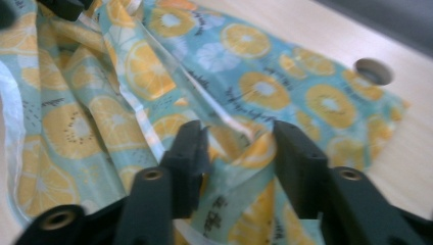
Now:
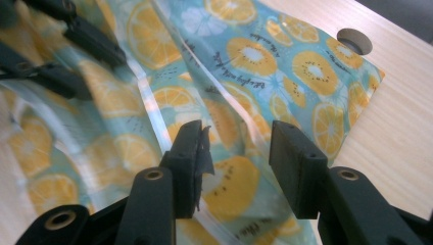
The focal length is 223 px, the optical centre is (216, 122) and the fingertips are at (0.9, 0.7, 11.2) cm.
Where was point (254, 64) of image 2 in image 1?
[266, 98]
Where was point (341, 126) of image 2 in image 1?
[360, 160]
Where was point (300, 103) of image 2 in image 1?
[314, 137]
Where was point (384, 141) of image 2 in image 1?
[412, 177]
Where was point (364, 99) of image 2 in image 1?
[385, 132]
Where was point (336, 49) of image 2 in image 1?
[352, 81]
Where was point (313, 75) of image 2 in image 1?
[327, 107]
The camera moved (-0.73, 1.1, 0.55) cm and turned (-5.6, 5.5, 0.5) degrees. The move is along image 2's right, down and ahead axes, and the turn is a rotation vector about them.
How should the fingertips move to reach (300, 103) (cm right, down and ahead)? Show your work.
In image 1: (314, 137)
Lens distortion: small
Without the rotation = (314, 137) rotated by (5.6, -5.5, -0.5) degrees = (289, 114)
Parallax in x = 289 - 300 = -11 px
Pixels from centre = 289 - 216 = 73 px
Depth = (focal length * move right - pixels from centre * move ahead) / parallax = (223 * (-0.73) - 73 * 0.55) / (-11) = (-162.79 - 40.15) / (-11) = -202.94 / (-11) = 18.4 cm
Right of the camera = (x - centre x) * depth / focal length = (300 - 216) * 18.4 / 223 = 6.9 cm
Down from the camera = (y - centre y) * depth / focal length = (103 - 122) * 18.4 / 223 = -1.6 cm
Offset = (right, down, depth) - fingertips = (6.9, -1.6, 18.4) - (0.9, 0.7, 11.2) = (6.0, -2.3, 7.2) cm
Between the fingers? no
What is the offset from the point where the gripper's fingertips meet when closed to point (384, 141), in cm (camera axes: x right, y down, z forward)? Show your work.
In image 1: (412, 177)
Lens distortion: small
Without the rotation = (412, 177) rotated by (5.6, -5.5, -0.5) degrees = (374, 150)
Parallax in x = 374 - 384 = -10 px
Pixels from centre = 374 - 216 = 158 px
Depth = (focal length * move right - pixels from centre * move ahead) / parallax = (223 * (-0.73) - 158 * 0.55) / (-10) = (-162.79 - 86.9) / (-10) = -249.69 / (-10) = 25.0 cm
Right of the camera ~ 19.1 cm
Down from the camera ~ 2.2 cm
Offset = (right, down, depth) - fingertips = (19.1, 2.2, 25.0) - (0.9, 0.7, 11.2) = (18.2, 1.5, 13.8) cm
Between the fingers? no
